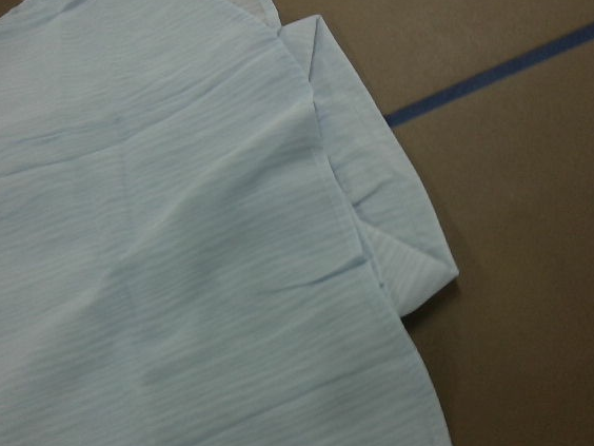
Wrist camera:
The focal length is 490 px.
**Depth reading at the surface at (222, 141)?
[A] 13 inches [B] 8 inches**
A

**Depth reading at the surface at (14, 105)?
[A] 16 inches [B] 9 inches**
A

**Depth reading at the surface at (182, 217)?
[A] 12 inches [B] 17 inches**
A

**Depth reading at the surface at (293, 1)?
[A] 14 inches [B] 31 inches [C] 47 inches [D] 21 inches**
A

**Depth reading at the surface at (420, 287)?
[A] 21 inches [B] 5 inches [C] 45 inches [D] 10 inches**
D

